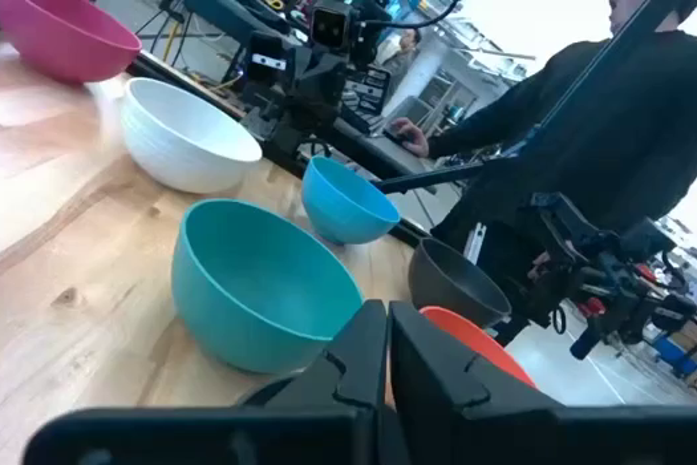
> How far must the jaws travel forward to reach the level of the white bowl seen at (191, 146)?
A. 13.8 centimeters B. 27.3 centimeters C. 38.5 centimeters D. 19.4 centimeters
C.
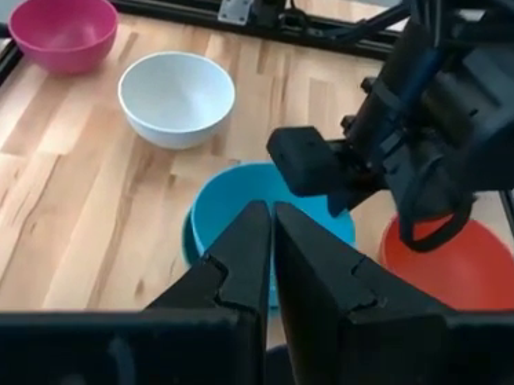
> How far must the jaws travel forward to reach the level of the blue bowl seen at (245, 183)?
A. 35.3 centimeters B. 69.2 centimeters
A.
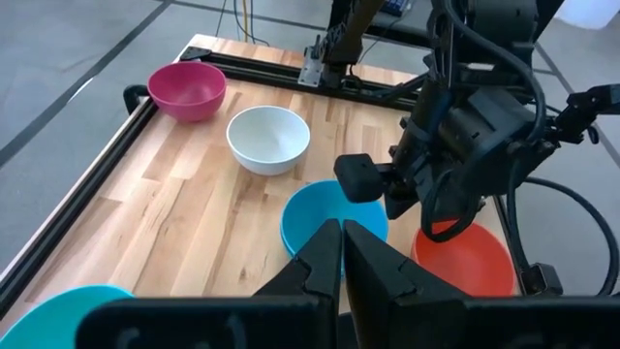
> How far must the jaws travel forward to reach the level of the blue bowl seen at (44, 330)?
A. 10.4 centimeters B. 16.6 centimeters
B.
